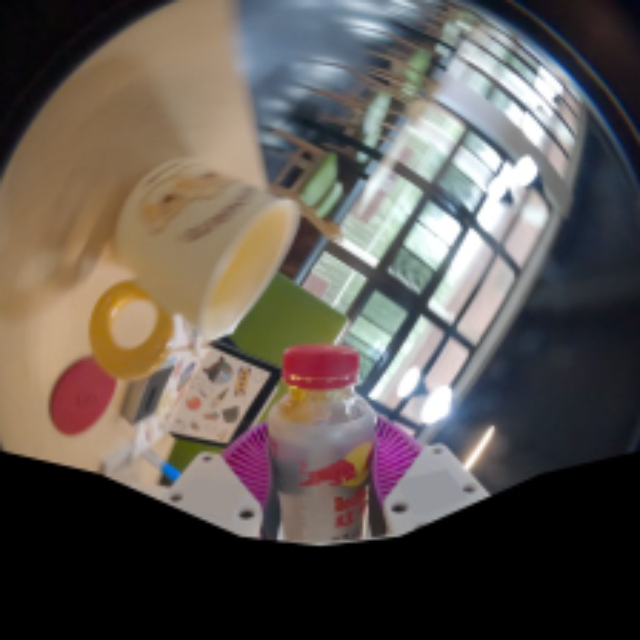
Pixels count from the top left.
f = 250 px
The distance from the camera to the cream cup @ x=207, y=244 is 0.10 meters.
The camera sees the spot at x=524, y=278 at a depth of 2.53 meters.
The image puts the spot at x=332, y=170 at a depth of 1.66 meters.
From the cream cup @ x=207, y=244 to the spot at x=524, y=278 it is 3.77 meters.
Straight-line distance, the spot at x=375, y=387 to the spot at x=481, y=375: 1.43 meters.
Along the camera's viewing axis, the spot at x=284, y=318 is 1.07 meters out.
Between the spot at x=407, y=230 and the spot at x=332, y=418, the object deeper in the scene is the spot at x=407, y=230.
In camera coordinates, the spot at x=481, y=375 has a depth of 2.69 meters.
